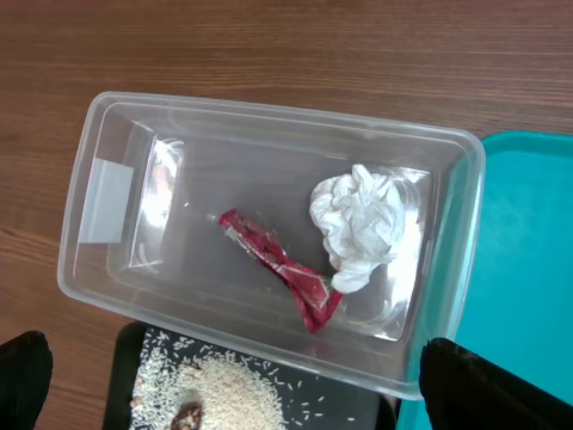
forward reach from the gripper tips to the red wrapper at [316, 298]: 0.214m
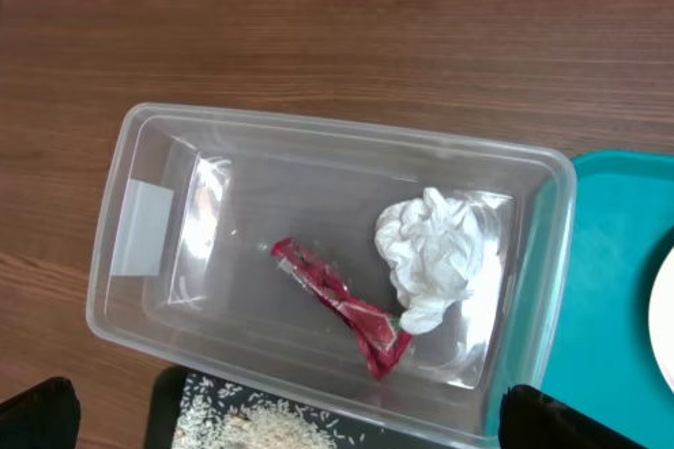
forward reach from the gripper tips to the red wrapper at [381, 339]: 0.213m
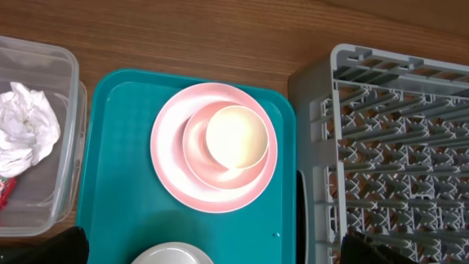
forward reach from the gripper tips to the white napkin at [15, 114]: 0.209m
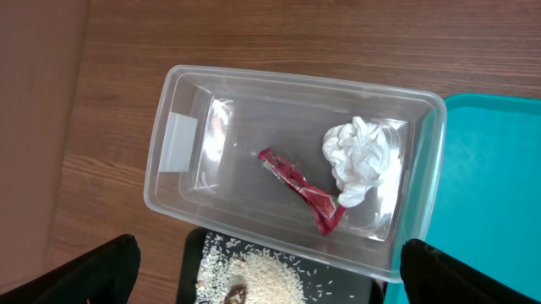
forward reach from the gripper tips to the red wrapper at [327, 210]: 0.215m
